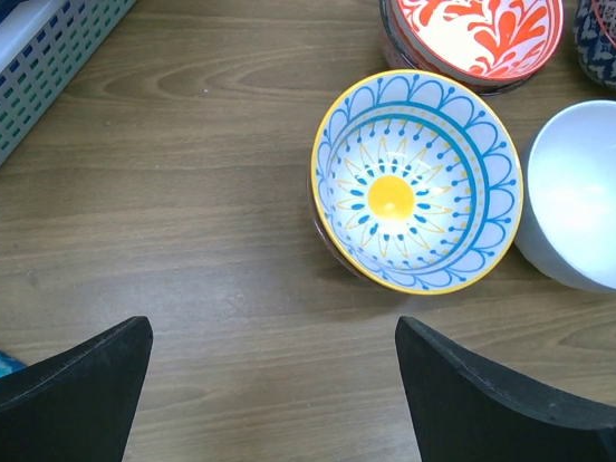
Projected onto the approach axis, the distance from the fingertips to the dark patterned bowl @ (610, 42) comes to nine inches.
To be in line with the dark patterned bowl @ (610, 42), the fingertips should slide nine inches to the right.
